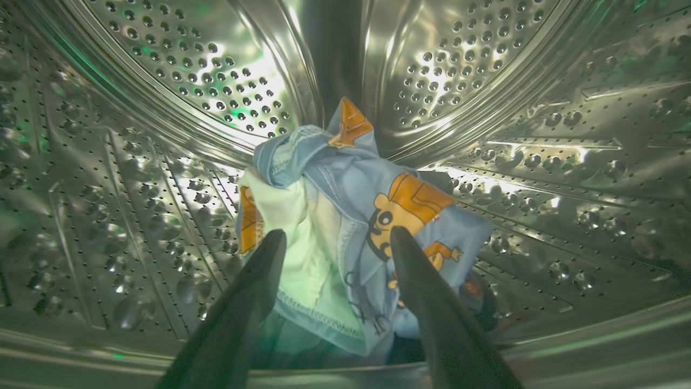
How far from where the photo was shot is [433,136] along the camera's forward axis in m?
0.314

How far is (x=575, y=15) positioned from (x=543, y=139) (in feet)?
0.351

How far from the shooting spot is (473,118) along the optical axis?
29.0cm

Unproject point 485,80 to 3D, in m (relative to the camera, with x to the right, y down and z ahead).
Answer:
(0.149, -0.114, 0.272)

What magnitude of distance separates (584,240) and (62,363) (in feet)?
1.115

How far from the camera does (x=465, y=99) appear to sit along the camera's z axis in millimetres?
287

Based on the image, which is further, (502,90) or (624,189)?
(502,90)

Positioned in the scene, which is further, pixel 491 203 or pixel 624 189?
pixel 491 203

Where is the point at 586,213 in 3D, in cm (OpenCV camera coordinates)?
(18.4, 1.9, 19.2)

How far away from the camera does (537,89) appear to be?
0.814 ft

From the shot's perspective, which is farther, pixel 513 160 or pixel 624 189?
pixel 513 160

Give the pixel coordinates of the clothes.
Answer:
(356, 216)

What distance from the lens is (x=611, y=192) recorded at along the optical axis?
18.2 centimetres

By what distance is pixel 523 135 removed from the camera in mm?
254

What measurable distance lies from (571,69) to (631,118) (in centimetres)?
7.1

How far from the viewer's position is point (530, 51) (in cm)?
24.2

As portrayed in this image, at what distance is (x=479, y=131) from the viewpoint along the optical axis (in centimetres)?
28.9

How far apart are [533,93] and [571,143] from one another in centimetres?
6.6
